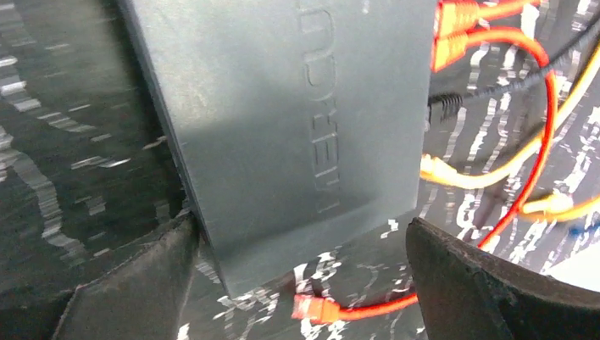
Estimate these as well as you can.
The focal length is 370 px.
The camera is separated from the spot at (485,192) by 26.4 cm.
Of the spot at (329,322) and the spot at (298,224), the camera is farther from the spot at (329,322).
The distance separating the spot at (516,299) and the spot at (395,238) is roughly 16.2 cm.
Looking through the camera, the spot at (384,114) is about 14.0 cm away.
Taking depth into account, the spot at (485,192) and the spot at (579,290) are 20.2 cm apart.
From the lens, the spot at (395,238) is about 23.1 cm away.
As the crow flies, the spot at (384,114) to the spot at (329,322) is 15.3 cm.
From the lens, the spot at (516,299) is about 7.1 cm away.
